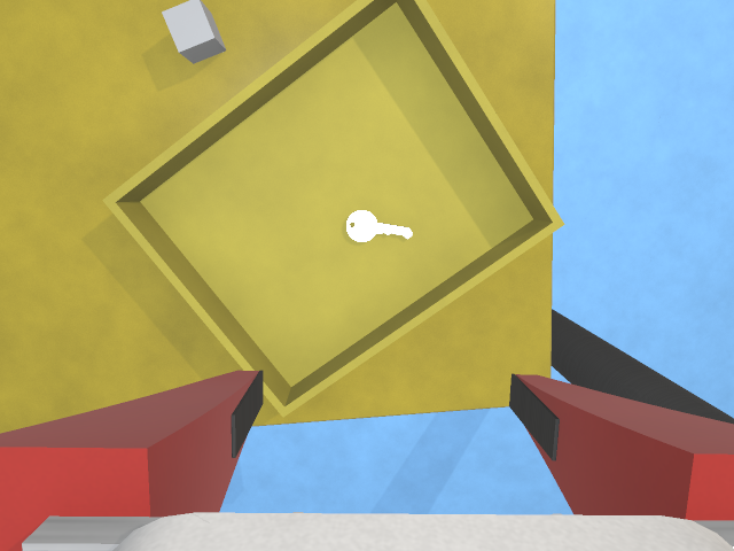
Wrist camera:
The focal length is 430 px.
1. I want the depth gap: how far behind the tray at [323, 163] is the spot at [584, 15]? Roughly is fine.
Roughly 55 centimetres
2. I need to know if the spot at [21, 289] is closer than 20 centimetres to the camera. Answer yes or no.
No
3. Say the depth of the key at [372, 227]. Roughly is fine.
Roughly 32 centimetres
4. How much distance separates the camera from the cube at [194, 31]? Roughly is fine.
Roughly 27 centimetres
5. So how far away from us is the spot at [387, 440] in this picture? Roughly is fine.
Roughly 104 centimetres
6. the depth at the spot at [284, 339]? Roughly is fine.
Roughly 34 centimetres
